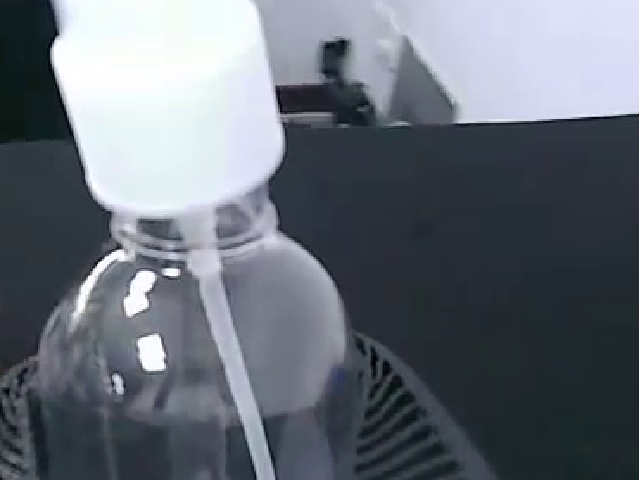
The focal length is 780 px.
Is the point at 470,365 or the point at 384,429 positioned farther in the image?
the point at 470,365

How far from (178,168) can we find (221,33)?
15mm

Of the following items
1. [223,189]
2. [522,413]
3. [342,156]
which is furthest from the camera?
[342,156]

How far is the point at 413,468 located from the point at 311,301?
2.4cm

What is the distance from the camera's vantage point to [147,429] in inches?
3.84

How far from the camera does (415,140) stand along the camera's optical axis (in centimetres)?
41.7

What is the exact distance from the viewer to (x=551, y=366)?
0.312m

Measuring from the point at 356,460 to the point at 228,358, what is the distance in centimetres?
2.1

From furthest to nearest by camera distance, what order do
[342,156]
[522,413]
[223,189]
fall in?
[342,156] > [522,413] > [223,189]

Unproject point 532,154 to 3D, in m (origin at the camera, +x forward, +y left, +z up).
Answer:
(0.411, -0.107, 0.043)

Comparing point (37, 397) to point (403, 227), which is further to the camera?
point (403, 227)

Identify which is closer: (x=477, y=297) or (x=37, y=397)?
(x=37, y=397)

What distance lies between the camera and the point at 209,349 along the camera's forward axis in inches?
3.84

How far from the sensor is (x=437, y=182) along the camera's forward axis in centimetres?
39.3

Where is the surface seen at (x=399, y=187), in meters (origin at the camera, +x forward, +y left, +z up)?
(0.389, -0.039, 0.026)

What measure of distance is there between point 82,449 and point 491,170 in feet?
1.077

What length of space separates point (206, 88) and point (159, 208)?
0.015 metres

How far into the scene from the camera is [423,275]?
34.6 centimetres

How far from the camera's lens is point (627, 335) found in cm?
32.5

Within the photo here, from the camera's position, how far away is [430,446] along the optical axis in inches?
3.95

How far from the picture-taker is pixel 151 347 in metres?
0.098

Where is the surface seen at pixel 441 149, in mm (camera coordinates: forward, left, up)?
(411, -62, 47)

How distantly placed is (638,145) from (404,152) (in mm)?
116
